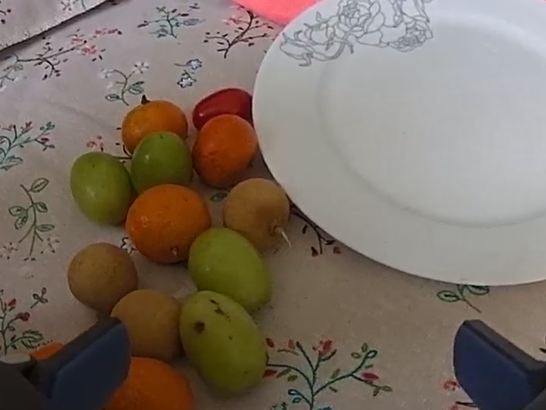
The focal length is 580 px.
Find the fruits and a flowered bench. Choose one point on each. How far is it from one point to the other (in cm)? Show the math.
Fruits: pixel (177, 229), depth ≈ 22.2 cm
Flowered bench: pixel (391, 329), depth ≈ 21.2 cm
Offset across the image ≈ 9.0 cm
Depth offset = 22.2 - 21.2 = 1.0 cm
Straight-line distance = sqrt(offset across the image^2 + depth offset^2) = sqrt(9.0^2 + 1.0^2) = 9.1 cm
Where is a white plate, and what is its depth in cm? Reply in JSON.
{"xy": [456, 143], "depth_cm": 26.5}
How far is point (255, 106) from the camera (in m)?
0.27
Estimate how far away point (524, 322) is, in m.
0.21
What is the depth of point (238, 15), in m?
0.35
